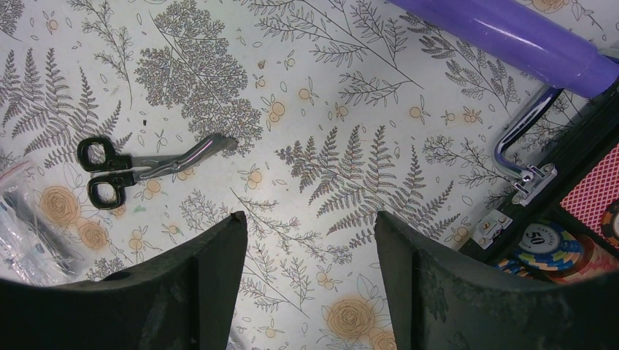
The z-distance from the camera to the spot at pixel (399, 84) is 24.4 cm.
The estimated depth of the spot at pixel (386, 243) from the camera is 12.6 cm.
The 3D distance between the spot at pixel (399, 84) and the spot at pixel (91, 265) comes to 32.7 cm.
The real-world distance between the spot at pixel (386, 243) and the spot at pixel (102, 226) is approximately 28.2 cm.
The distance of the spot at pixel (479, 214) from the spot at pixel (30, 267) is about 41.0 cm.
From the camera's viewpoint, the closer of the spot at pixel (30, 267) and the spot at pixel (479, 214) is the spot at pixel (479, 214).
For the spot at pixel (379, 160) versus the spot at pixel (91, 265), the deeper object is the spot at pixel (91, 265).
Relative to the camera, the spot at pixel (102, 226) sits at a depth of 29.3 cm.
